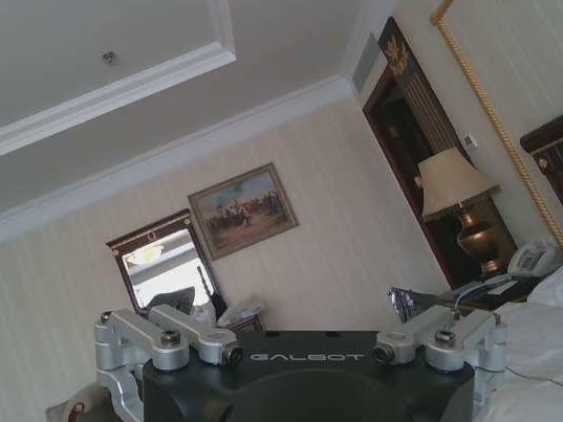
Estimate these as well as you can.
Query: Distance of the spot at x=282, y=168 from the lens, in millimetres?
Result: Looks like 3671 millimetres.
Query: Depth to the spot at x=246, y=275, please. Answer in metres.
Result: It's roughly 3.516 metres from the lens.
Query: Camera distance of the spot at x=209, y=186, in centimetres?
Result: Its depth is about 362.8 centimetres.
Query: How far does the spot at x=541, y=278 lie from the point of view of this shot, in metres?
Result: Its depth is about 1.814 metres.
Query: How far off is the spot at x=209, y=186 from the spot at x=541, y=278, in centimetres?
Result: ~259.0 centimetres
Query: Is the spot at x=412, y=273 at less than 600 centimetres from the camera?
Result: Yes.
